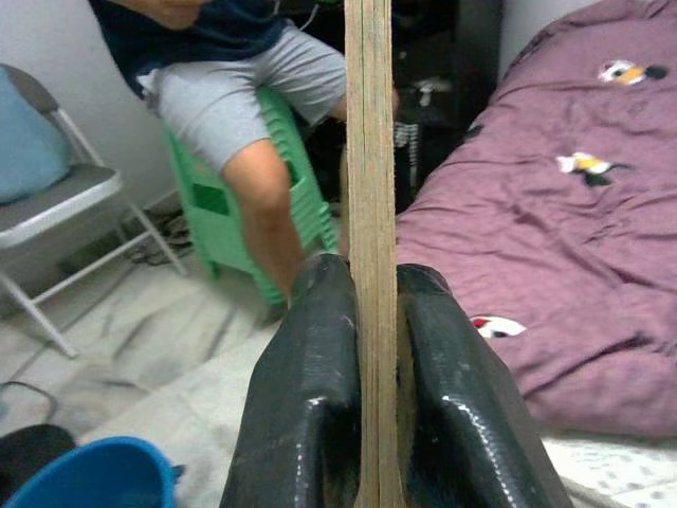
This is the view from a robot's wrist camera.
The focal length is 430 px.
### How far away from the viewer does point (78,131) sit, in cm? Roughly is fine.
129 cm

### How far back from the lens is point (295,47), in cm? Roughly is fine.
100 cm

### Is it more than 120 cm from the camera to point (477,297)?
no

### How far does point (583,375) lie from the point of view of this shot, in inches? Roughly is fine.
15 in

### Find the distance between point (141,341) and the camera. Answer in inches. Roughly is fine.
46 in

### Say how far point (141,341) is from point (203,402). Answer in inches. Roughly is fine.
12 in

